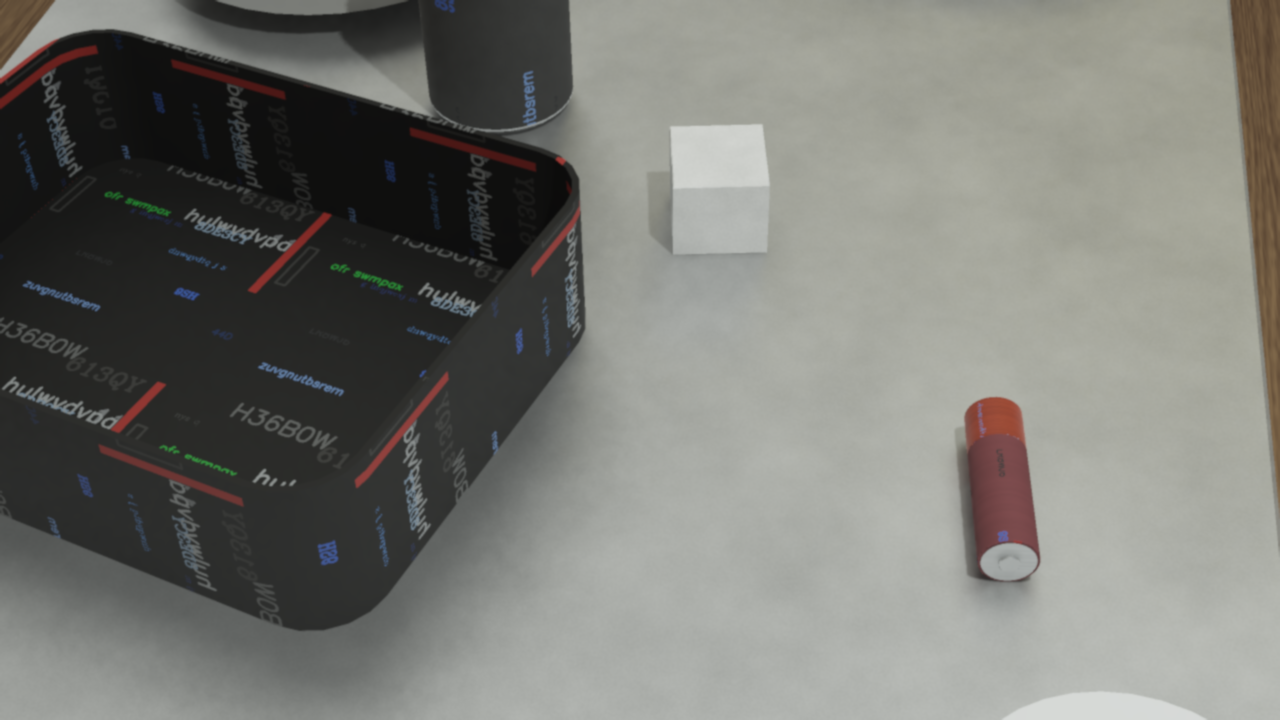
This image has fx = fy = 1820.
Is it the surface at 1271,2 or the bin at 263,319 that's farther from the camera? Answer: The surface at 1271,2 is further away.
Length of the straight line joining the bin at 263,319 and the surface at 747,269? Answer: Close to 0.196 meters.
i need the depth for the surface at 1157,262 Answer: Close to 0.744 meters.
the surface at 65,66 further than 1 meter from cam Answer: No
From the block at 719,189, how far is the battery at 1001,490? Answer: It's about 0.180 meters.
